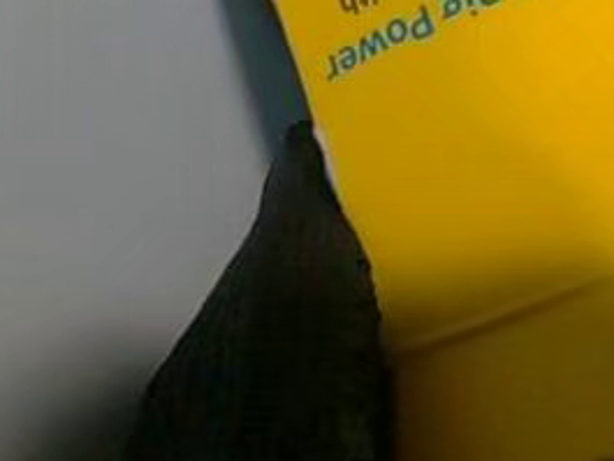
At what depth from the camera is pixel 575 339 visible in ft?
0.215

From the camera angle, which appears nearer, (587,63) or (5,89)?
(587,63)

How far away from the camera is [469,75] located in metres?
0.071

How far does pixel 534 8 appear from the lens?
0.069m

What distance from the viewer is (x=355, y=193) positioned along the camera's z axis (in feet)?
0.252

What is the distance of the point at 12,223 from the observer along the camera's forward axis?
92mm

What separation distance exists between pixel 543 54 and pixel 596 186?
0.011m

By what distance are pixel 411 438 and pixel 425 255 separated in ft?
0.044

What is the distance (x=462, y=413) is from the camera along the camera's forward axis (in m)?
0.068

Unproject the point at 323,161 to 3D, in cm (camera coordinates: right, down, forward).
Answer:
(0.2, -0.6, 8.2)

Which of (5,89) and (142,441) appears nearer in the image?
(142,441)

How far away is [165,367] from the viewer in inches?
2.75

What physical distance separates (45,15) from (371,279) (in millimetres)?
51

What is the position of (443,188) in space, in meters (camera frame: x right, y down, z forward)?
(0.011, -0.003, 0.073)

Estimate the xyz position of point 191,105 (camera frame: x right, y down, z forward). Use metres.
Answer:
(-0.013, -0.014, 0.106)

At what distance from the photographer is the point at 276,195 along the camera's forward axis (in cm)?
8.0

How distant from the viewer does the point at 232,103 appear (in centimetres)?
10.9

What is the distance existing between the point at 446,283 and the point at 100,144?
4.4cm
